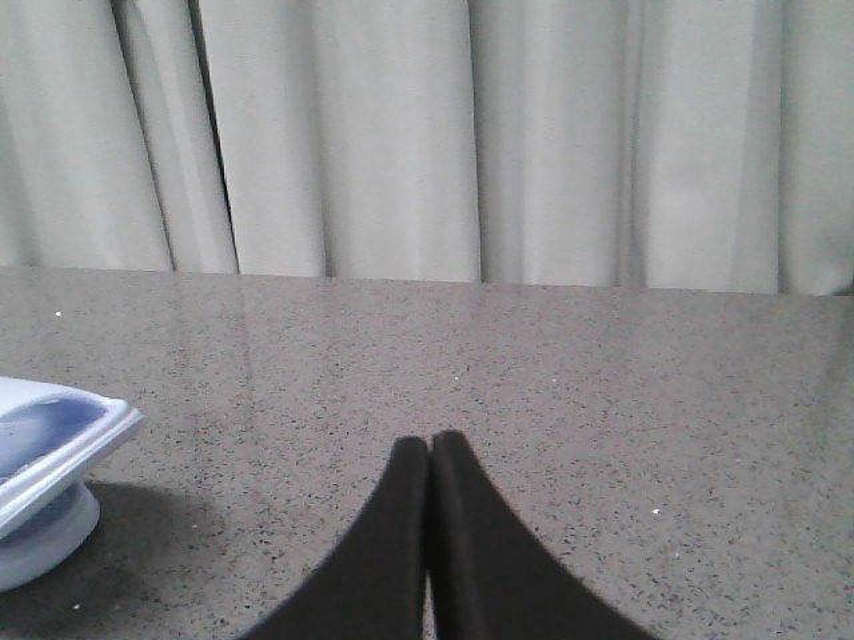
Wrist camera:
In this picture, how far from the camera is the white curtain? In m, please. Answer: approximately 0.603 meters
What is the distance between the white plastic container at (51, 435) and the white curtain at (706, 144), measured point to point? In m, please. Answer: approximately 0.561 meters
